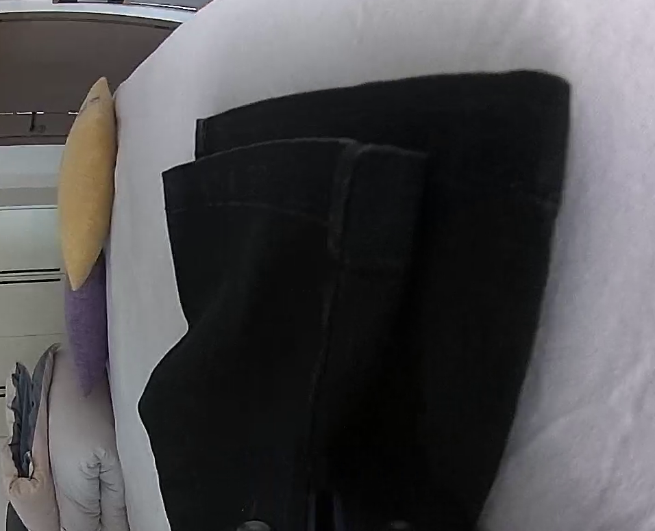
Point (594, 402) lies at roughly 76 millimeters from the camera.
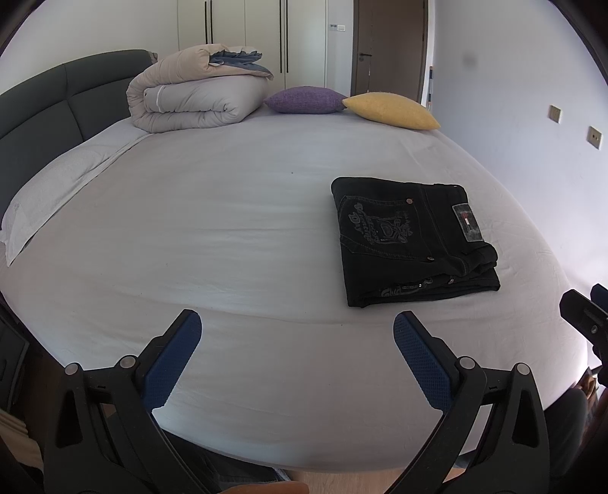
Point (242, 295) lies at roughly 354 millimeters from the camera.
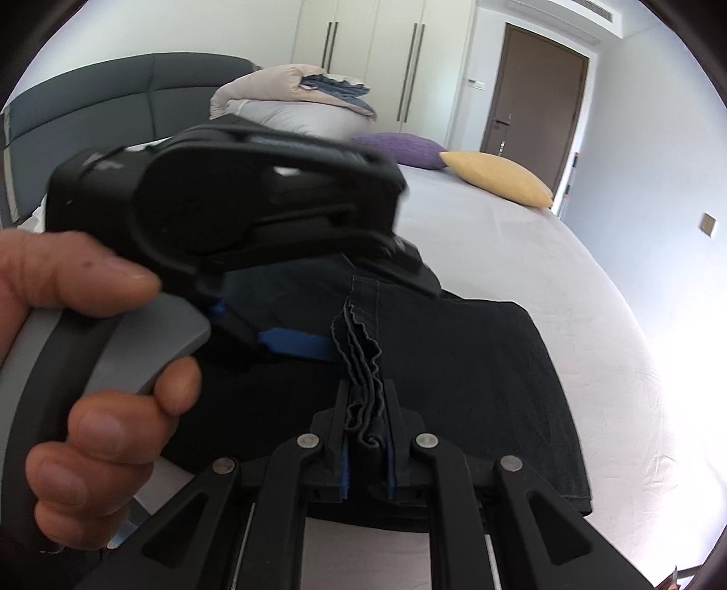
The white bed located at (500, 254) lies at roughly 468 millimeters from the camera.
